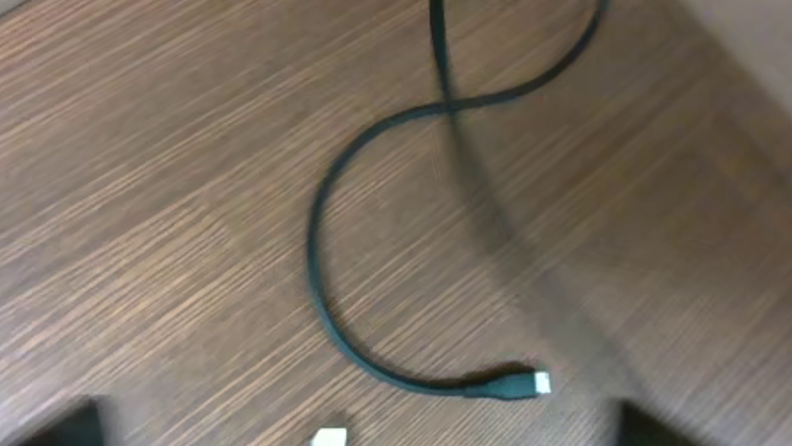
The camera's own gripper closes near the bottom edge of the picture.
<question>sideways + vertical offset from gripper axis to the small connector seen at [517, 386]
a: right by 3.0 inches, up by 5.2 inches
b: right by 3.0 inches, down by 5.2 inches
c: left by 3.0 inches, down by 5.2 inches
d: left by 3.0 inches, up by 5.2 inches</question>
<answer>b</answer>
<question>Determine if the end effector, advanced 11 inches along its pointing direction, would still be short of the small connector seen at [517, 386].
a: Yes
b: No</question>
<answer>b</answer>
